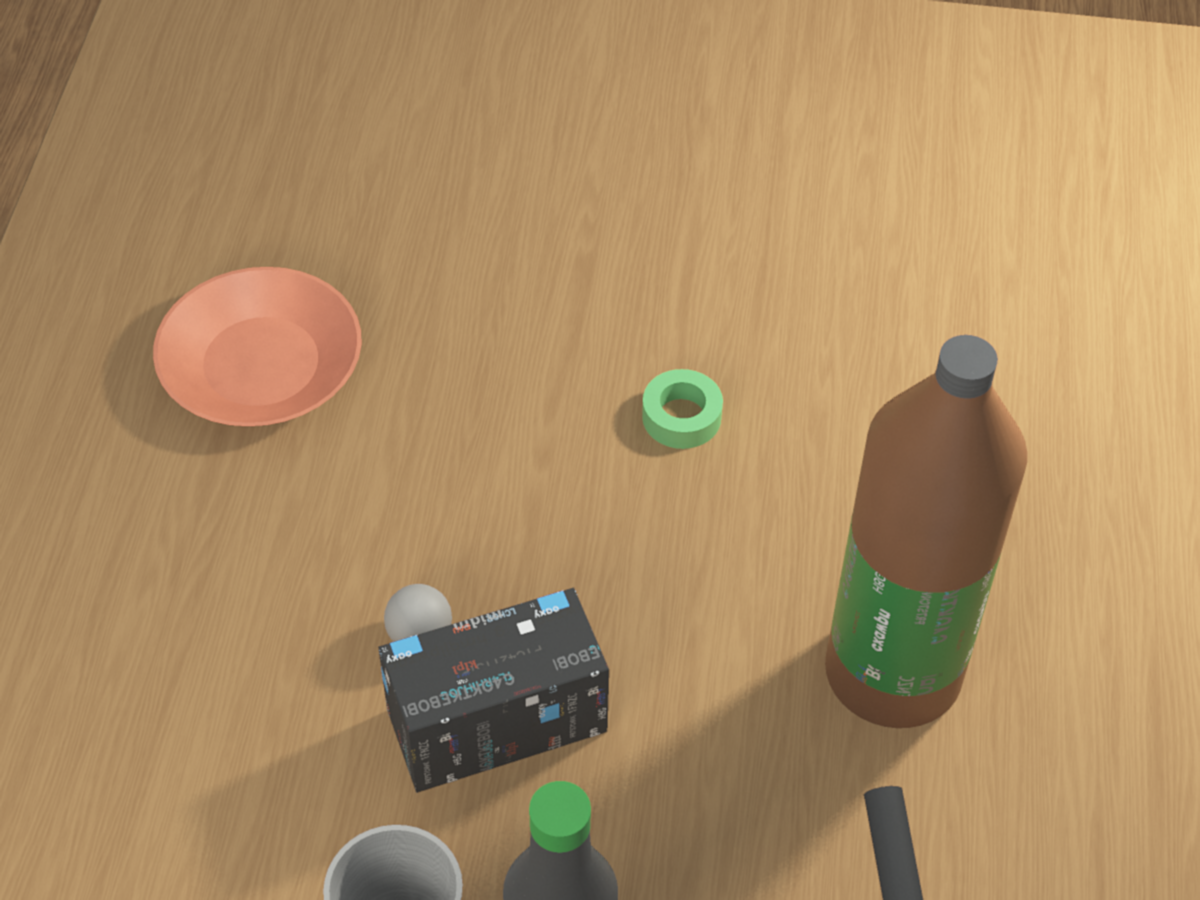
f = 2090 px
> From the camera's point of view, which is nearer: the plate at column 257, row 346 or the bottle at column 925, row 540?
bottle
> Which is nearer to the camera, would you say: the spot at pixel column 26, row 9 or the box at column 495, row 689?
box at column 495, row 689
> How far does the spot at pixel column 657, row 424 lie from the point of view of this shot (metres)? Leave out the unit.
1.43
